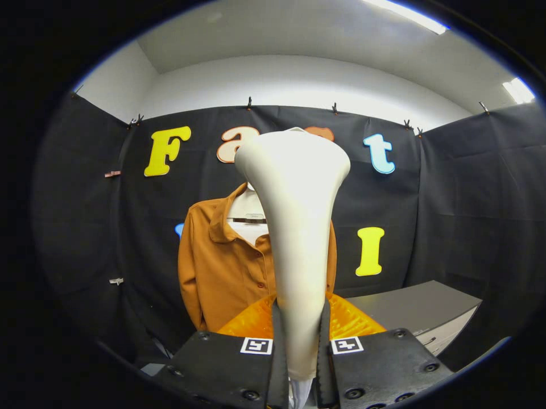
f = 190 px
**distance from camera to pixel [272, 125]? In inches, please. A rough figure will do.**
32

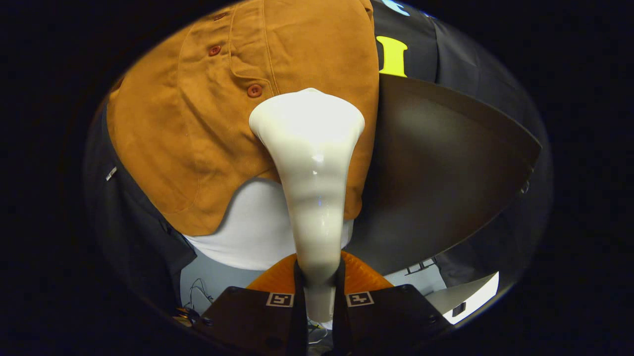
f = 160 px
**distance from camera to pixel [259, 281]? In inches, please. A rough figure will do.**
3

